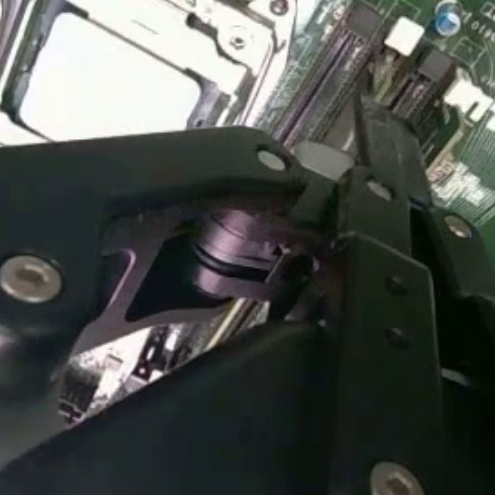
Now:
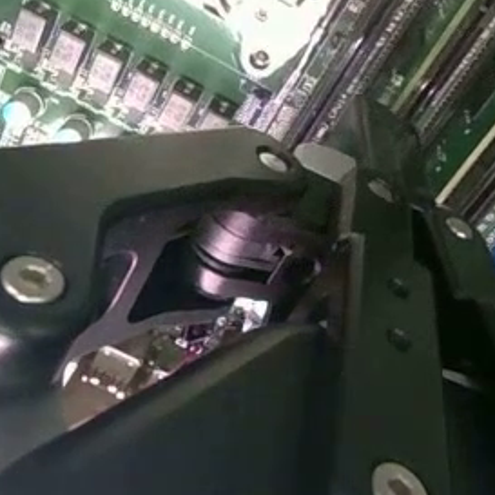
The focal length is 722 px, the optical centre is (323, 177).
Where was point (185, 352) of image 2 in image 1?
hidden
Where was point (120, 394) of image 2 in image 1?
hidden
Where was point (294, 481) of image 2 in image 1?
on the gripper
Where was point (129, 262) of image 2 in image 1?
on the gripper
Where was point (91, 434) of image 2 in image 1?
on the gripper
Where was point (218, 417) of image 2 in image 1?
on the gripper
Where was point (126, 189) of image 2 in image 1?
on the gripper
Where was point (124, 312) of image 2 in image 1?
on the gripper
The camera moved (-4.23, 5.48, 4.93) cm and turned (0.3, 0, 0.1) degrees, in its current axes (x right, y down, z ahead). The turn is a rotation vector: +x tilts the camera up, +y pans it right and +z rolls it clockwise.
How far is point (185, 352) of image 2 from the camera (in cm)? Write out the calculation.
Match in image 1: hidden, so can't triangulate
Depth ≈ 23.0 cm
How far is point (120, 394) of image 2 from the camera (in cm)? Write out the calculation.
Match in image 1: hidden, so can't triangulate
Depth ≈ 22.4 cm
